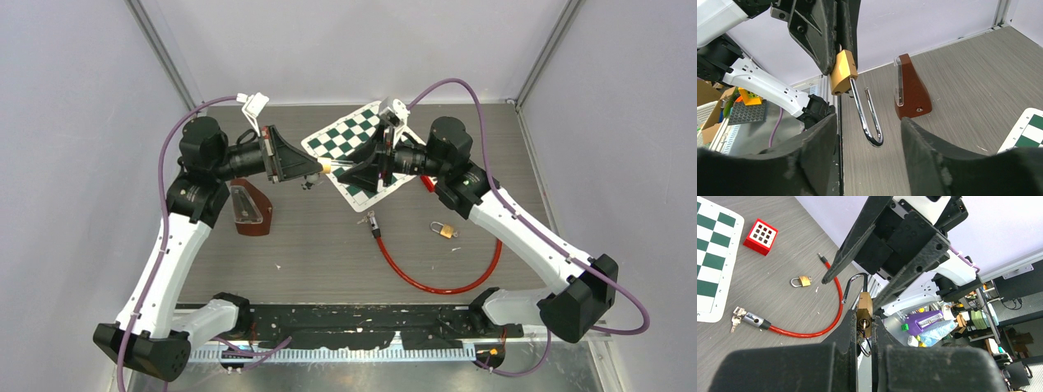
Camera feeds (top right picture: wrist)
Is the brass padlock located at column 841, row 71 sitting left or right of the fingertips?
left
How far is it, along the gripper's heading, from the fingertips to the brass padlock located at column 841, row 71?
around 0.8 in
